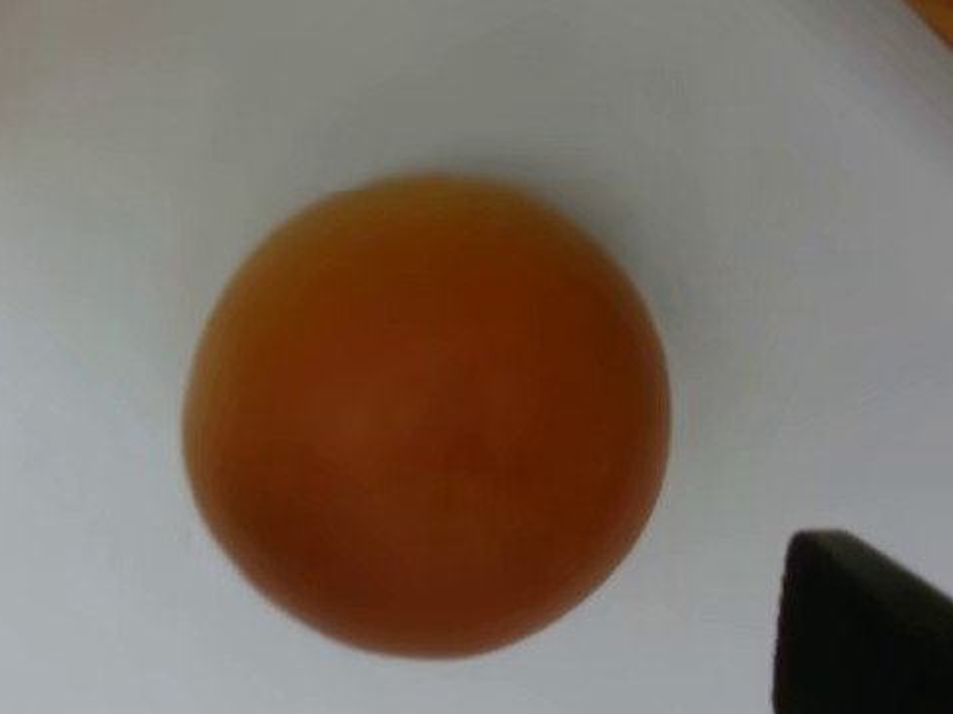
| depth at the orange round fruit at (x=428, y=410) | 15.4 cm |
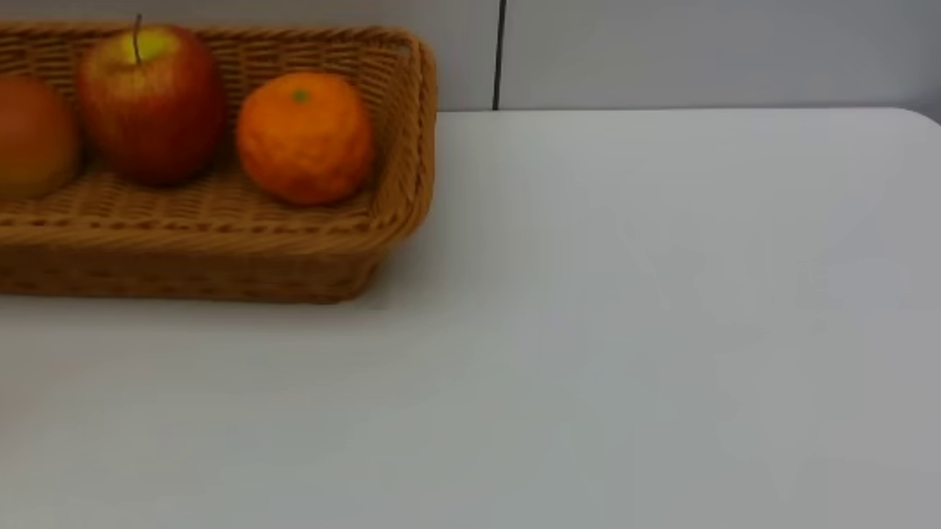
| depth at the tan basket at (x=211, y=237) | 50.2 cm |
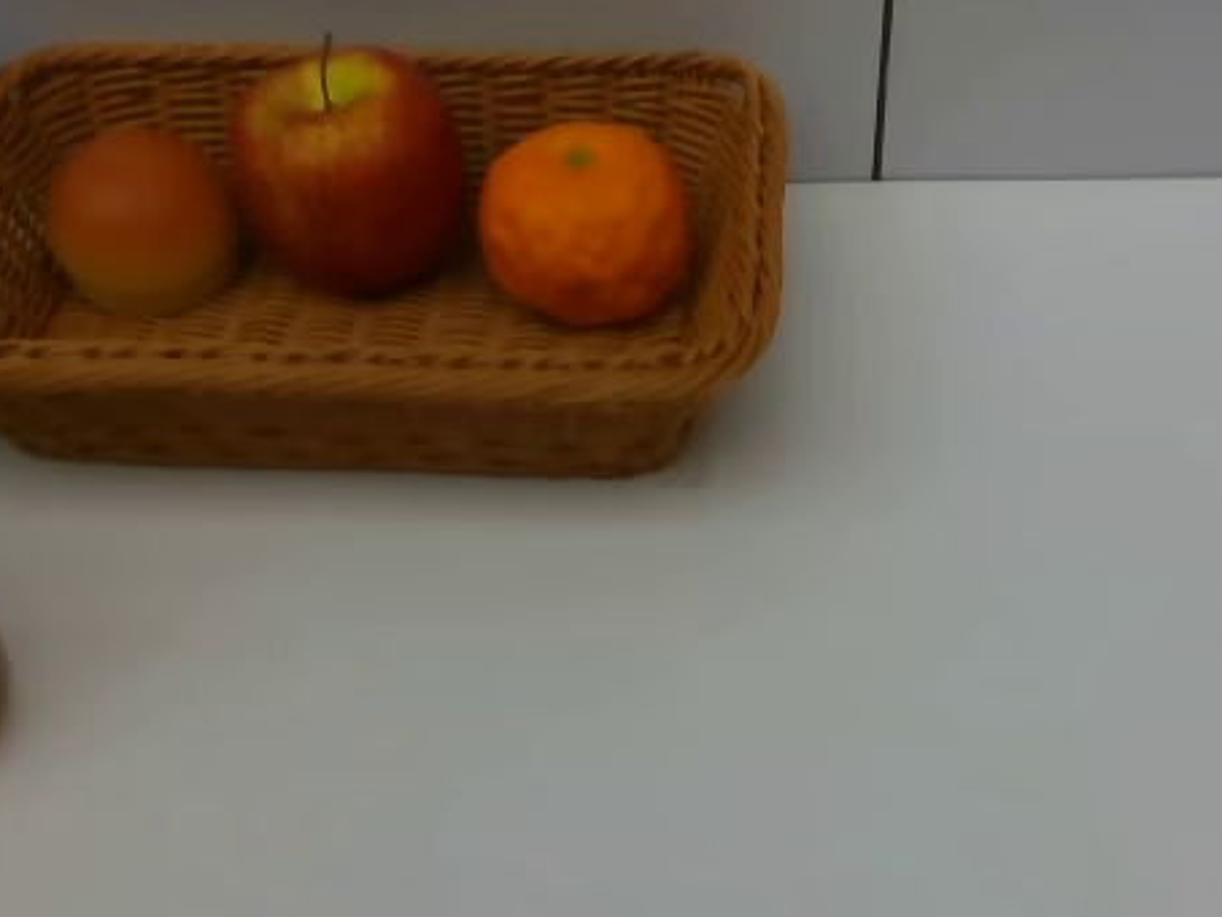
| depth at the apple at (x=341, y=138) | 56.7 cm |
